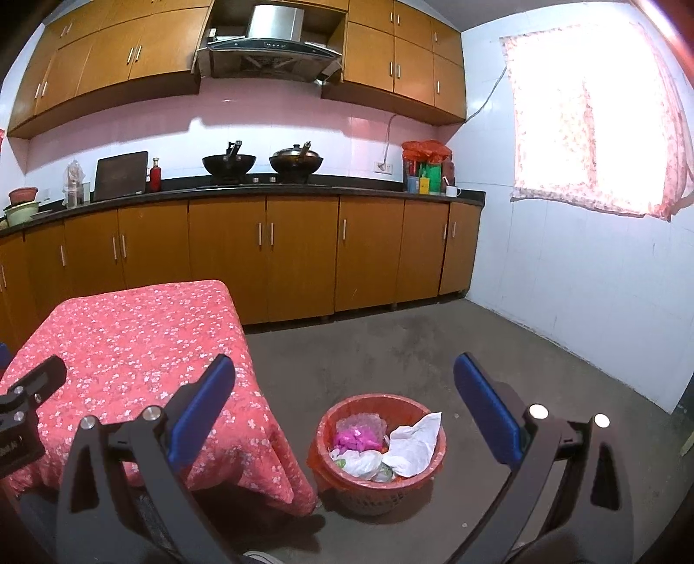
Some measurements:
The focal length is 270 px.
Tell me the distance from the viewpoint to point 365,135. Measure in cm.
It's roughly 186.0 centimetres from the lens.
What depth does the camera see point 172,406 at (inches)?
Its depth is about 2.9 inches.
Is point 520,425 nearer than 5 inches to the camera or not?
Yes.
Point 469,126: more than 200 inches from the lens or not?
No.
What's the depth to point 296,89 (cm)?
It's roughly 153.2 centimetres from the lens.
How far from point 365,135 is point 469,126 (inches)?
My estimate is 34.7 inches.
